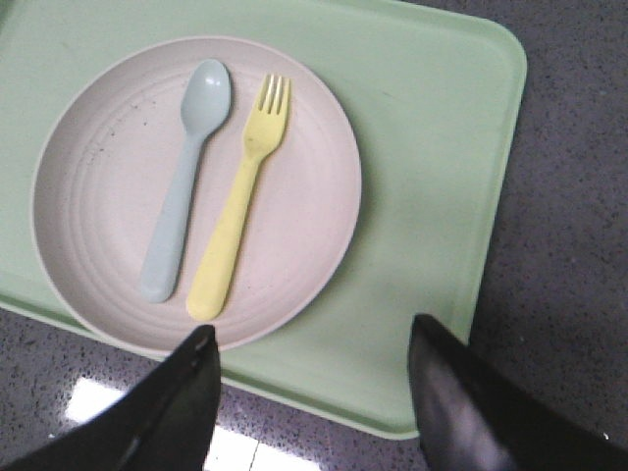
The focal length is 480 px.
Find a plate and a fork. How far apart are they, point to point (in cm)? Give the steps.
Plate: at (110, 154), depth ≈ 31.7 cm
Fork: at (265, 128), depth ≈ 31.6 cm
Difference across the image ≈ 10.2 cm
Depth difference = 31.7 - 31.6 = 0.1 cm
Straight-line distance = √(difference across the image² + depth difference²) = √(10.2² + 0.1²) = 10.2 cm
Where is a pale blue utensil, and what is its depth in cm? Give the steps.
Position in the image: (206, 103)
Edges: (146, 298), (219, 62)
Apparent span = √((219 - 146)² + (298 - 62)²) = 247 px
Real span ≈ 15.8 cm
Distance = focal length × real span / apparent span = 480 × 15.8 / 247 = 30.7 cm
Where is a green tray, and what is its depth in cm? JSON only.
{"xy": [426, 80], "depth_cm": 32.3}
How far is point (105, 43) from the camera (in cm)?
34.4
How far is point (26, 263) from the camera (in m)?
0.31
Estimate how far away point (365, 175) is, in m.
0.31
